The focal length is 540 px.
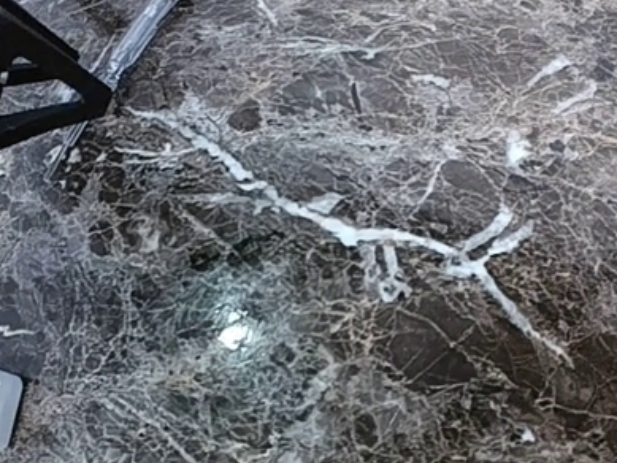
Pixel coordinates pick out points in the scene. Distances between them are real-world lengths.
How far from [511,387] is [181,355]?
119 millimetres

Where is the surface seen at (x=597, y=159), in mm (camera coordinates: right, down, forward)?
(105, -28, 179)

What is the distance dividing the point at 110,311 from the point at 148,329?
0.073 feet

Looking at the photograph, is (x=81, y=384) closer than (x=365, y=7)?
Yes

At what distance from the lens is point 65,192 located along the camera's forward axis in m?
0.254

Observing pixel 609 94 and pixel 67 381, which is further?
pixel 67 381

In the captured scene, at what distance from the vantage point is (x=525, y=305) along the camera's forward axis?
16.7 centimetres

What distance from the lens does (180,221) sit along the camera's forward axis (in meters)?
0.223

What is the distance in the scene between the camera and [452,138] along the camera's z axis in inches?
7.88

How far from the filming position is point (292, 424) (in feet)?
0.571

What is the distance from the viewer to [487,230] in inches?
7.15

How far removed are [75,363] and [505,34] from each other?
0.230 meters

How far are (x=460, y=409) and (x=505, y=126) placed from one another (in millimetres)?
105

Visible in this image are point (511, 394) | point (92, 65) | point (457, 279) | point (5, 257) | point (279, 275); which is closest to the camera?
point (511, 394)

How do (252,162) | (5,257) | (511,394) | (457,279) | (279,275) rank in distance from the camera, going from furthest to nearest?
(5,257) > (252,162) > (279,275) > (457,279) > (511,394)

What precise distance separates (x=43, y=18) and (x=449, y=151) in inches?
11.93

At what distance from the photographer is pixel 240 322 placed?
0.640 ft

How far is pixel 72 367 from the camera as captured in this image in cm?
21.0

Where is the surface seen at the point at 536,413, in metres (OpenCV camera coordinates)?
(0.072, 0.054, 0.153)

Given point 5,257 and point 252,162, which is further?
point 5,257

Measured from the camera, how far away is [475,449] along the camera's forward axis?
15.4 cm

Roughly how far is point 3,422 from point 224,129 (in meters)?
0.163

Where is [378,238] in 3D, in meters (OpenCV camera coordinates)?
(0.025, 0.002, 0.192)
